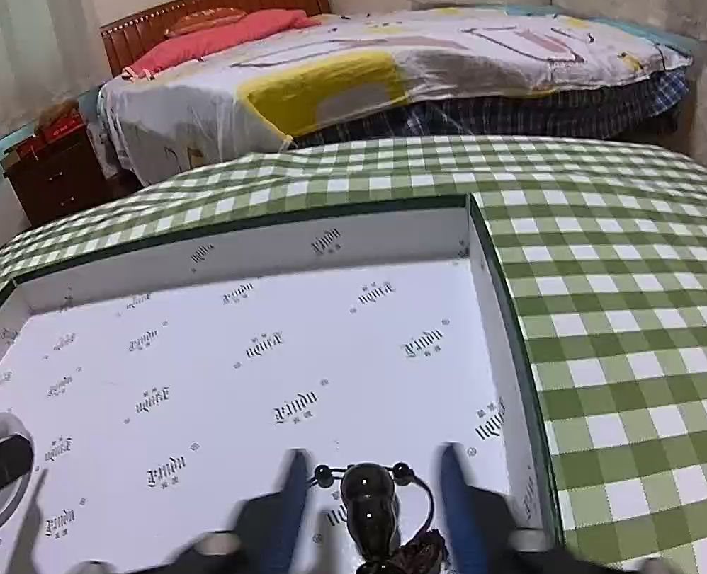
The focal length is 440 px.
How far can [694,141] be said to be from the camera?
3.613ft

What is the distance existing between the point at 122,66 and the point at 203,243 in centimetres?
232.1

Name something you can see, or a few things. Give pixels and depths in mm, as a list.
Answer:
- black gourd pendant (371, 514): 111 mm

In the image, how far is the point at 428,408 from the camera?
0.502 feet

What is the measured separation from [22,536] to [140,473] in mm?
74

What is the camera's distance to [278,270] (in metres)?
0.240

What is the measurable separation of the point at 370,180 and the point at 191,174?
23.9 cm

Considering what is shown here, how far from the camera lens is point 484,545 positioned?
0.071 m

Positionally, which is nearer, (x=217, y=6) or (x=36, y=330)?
(x=36, y=330)

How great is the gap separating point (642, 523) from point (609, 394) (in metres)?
0.055

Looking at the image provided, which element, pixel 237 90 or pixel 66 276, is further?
pixel 237 90

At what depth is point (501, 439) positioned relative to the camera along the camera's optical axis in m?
0.137

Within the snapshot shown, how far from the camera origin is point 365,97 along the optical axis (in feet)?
1.695

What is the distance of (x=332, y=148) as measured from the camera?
0.444 meters

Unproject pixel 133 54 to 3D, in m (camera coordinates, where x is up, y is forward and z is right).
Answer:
(1.295, 1.878, -1.168)

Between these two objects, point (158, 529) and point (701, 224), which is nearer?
point (158, 529)

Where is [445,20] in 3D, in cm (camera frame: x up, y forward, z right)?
(78.8, 107.4, 25.1)

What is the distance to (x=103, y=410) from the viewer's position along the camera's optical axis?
0.592 ft
